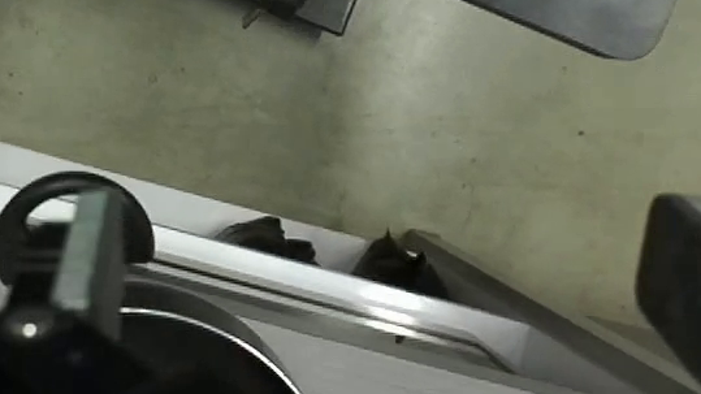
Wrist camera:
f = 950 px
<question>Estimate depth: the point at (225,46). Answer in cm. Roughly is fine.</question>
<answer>158 cm.</answer>
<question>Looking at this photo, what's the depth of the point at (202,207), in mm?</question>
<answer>1543 mm.</answer>
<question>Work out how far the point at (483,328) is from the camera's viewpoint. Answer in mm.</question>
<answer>1138 mm.</answer>
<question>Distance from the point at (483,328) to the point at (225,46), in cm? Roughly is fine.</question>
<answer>69 cm.</answer>
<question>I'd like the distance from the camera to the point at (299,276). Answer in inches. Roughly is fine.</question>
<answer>44 in.</answer>
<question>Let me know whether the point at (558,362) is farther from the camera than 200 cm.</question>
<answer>Nope.</answer>
